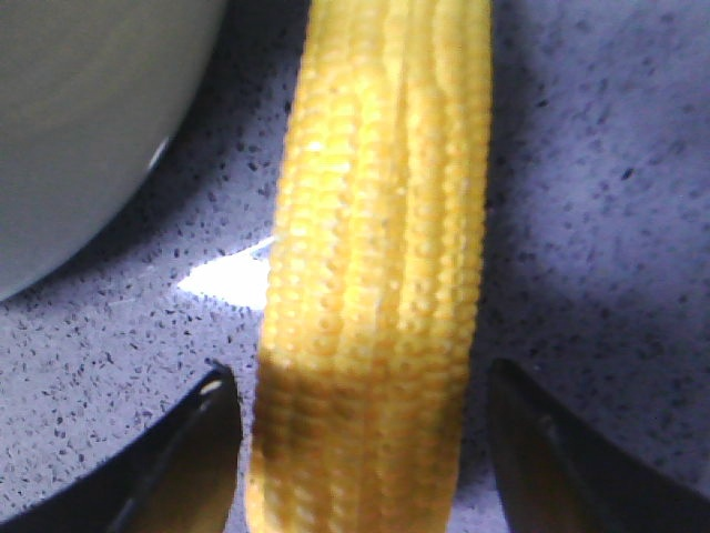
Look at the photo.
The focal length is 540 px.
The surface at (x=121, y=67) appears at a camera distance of 13.4 cm.
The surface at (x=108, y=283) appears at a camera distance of 17.1 cm.
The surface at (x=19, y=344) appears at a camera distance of 18.1 cm.
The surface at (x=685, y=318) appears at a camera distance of 13.4 cm.
